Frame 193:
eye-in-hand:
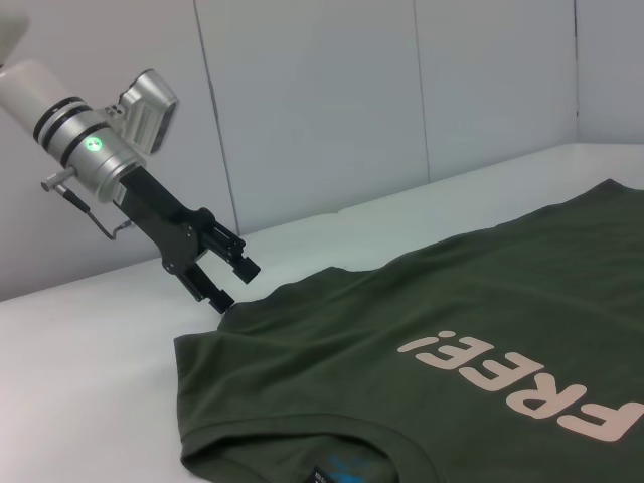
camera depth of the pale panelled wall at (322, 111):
100cm
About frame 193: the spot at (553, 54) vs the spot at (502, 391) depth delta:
82cm
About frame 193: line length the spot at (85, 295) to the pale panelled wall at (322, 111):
47cm
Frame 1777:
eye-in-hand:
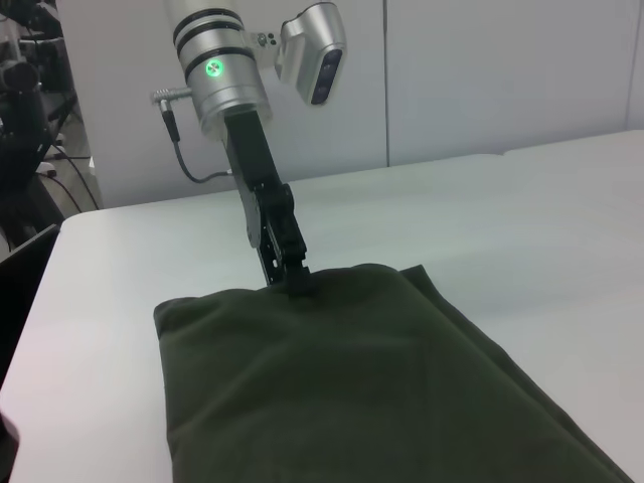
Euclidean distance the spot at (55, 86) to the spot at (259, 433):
170cm
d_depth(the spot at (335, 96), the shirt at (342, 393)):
45cm
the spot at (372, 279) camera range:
53cm
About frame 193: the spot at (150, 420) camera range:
44cm
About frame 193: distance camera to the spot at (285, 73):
95cm
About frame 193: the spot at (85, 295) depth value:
75cm
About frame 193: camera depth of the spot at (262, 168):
96cm
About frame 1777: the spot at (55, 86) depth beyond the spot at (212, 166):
94cm
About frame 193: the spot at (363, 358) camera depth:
47cm
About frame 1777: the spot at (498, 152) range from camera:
93cm
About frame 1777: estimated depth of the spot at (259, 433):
37cm
